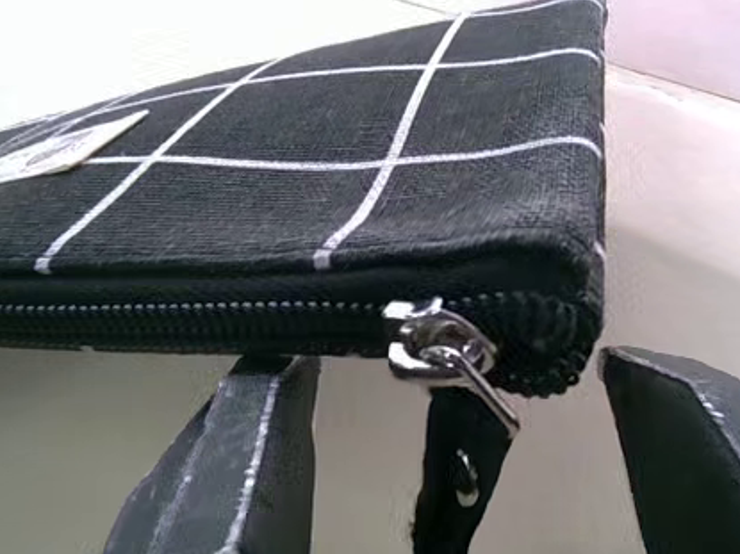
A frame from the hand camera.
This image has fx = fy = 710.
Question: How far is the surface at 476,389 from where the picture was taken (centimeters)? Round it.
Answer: ~8 cm

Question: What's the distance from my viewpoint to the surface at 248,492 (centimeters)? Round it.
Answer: ~6 cm

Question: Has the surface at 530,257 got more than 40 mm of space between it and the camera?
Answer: Yes

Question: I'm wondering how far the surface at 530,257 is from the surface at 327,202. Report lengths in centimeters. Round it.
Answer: ~3 cm

